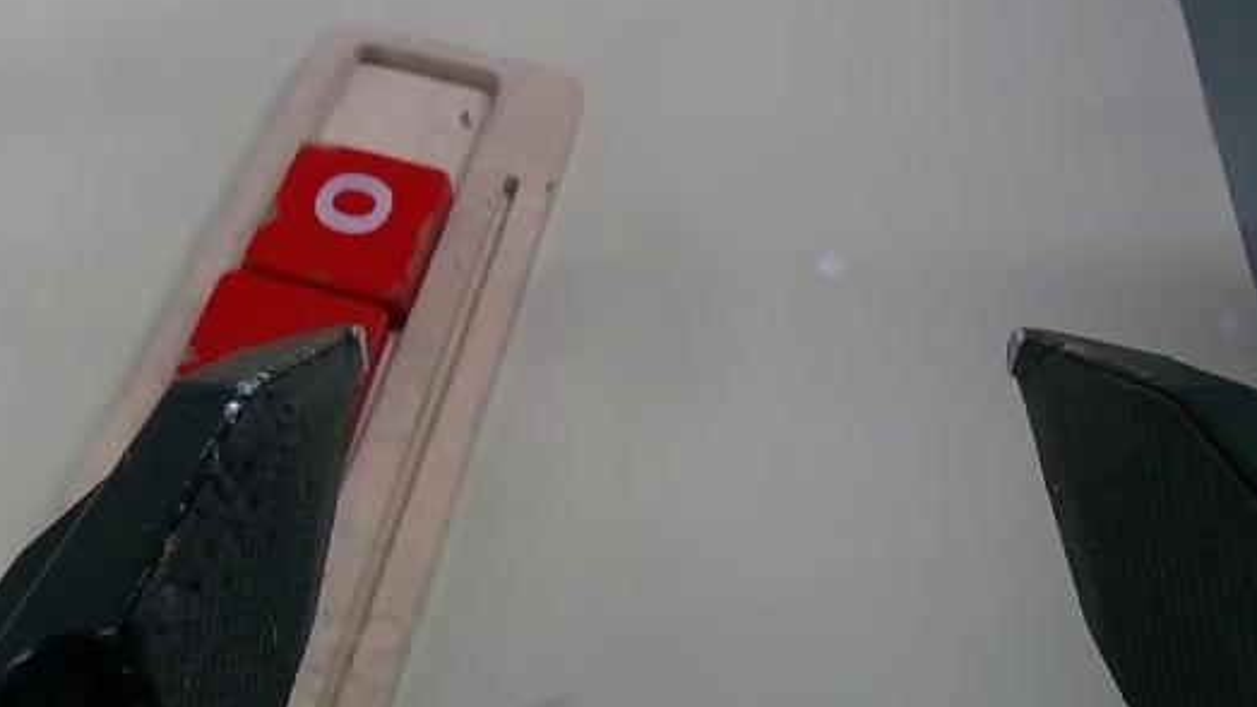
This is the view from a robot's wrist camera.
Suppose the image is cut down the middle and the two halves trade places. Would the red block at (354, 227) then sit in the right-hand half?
yes

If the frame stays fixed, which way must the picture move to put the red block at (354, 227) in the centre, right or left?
right

